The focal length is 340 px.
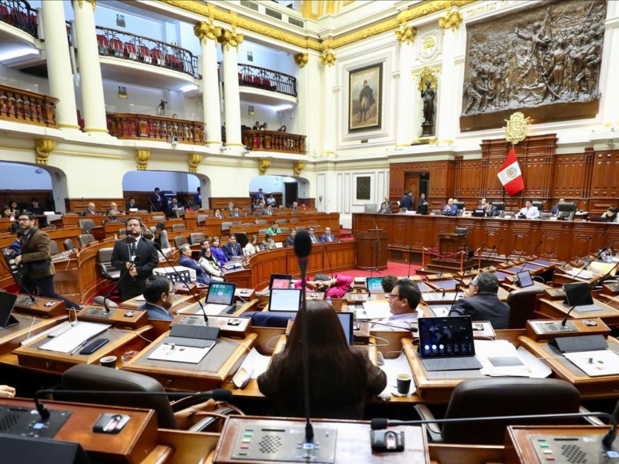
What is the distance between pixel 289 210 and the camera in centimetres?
1274

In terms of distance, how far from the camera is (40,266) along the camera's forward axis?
402 cm

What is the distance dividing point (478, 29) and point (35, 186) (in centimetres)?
1617

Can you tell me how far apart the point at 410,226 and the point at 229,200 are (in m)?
6.81

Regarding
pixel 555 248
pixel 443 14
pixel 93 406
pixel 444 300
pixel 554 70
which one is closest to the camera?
pixel 93 406

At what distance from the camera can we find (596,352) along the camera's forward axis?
6.70ft

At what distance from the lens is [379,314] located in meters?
2.95

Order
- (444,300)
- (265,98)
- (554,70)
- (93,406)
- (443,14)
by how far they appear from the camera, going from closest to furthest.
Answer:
(93,406), (444,300), (554,70), (443,14), (265,98)

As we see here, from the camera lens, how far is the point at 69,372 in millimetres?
1544

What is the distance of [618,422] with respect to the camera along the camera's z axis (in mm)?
1471

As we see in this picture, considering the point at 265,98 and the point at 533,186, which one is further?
the point at 265,98

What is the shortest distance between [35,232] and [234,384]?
352cm

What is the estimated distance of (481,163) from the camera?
10642 mm

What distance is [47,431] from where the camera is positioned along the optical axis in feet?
3.90

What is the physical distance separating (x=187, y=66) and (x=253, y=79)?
8.53ft

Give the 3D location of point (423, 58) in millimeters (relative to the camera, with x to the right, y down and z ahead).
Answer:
(3965, -6016, 11668)

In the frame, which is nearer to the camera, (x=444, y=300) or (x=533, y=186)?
(x=444, y=300)

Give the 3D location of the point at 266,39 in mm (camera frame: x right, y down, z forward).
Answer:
(-1633, -7382, 13049)

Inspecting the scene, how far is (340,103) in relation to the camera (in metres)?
14.4

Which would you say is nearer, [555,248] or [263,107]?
[555,248]

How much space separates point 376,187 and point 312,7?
8.12m

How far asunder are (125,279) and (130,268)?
28.4 inches

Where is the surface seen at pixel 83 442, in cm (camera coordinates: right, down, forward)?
(-76, 71, 115)
